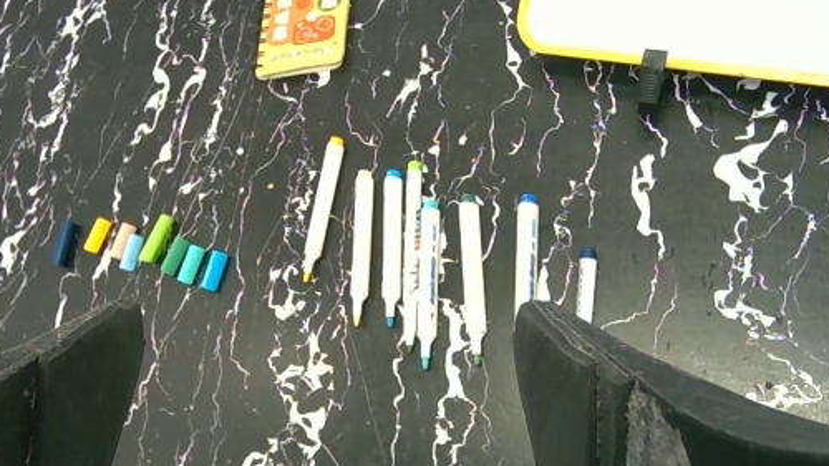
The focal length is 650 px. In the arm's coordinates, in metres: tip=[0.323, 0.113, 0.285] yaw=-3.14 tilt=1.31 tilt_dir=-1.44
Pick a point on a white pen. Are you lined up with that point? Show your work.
White pen: pixel (392, 183)
Where the gripper would land if lowered straight down: (539, 433)
Error right in the image ≈ -0.081 m
Error up in the image ≈ 0.172 m
Image right, in the arm's axes = (cos(yaw), sin(yaw)) = (cos(-3.14), sin(-3.14)) = (-1.000, -0.002)
Image up, in the arm's axes = (-sin(yaw), cos(yaw)) = (0.002, -1.000)
Move = error right × image right + error up × image up = -0.081 × (-1.000, -0.002) + 0.172 × (0.002, -1.000) = (0.081, -0.172) m
Goal = tip + move = (0.323, 0.113) + (0.081, -0.172) = (0.404, -0.059) m
Length of the move = √(0.081² + (-0.172)²) = 0.190 m
Lined up (within 0.02 m)? 0.190 ≥ 0.02, so no
